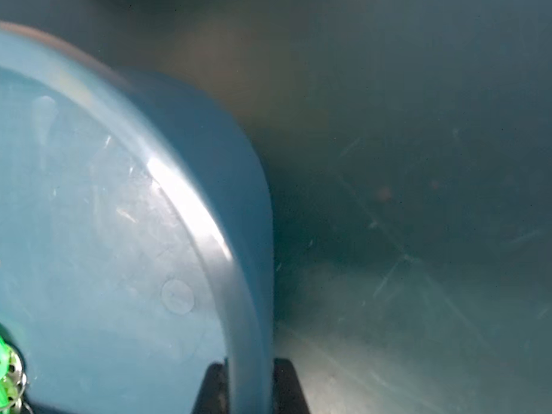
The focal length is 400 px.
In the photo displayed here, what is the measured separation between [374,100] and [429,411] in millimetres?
104

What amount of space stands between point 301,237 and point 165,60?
89 millimetres

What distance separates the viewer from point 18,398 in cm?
16.3

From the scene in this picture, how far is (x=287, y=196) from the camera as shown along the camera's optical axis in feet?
0.518

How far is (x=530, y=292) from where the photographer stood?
0.149 meters

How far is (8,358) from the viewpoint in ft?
0.518

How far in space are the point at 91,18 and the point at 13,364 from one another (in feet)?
0.467

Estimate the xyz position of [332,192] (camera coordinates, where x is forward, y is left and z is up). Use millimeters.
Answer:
(156, -20, 6)

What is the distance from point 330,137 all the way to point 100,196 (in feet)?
0.287

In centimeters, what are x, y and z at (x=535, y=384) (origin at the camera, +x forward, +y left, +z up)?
(14.9, -8.4, -5.4)

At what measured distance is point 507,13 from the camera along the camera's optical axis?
0.148 meters

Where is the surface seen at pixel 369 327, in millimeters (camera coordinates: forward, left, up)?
(155, -33, -40)

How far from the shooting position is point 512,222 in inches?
5.88

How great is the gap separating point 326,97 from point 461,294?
3.18 inches

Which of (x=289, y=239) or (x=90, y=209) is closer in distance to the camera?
(x=90, y=209)

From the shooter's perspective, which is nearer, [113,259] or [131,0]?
[113,259]

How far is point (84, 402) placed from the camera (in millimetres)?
161

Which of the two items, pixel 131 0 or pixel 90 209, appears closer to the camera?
pixel 90 209

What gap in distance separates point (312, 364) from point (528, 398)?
0.230ft

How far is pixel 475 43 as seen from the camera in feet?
0.491

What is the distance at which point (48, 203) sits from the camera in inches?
5.50
